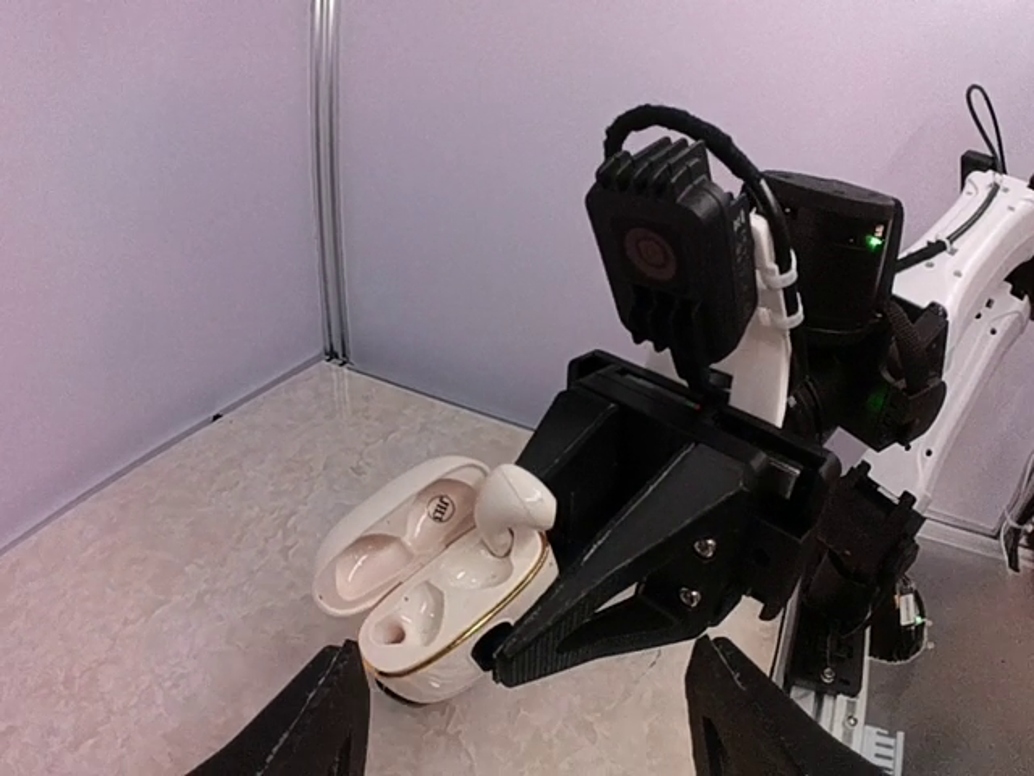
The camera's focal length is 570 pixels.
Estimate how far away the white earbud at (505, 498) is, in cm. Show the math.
Real span ≈ 1.5 cm
Endpoints: (490, 473), (525, 529)
Span in pixels = sqrt((525 - 490)^2 + (529 - 473)^2) = 66 px
Depth = focal length * real span / span in pixels = 570 * 1.5 / 66 = 13.0 cm
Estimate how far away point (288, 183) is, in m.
0.74
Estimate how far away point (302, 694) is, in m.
0.07
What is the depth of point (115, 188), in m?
0.51
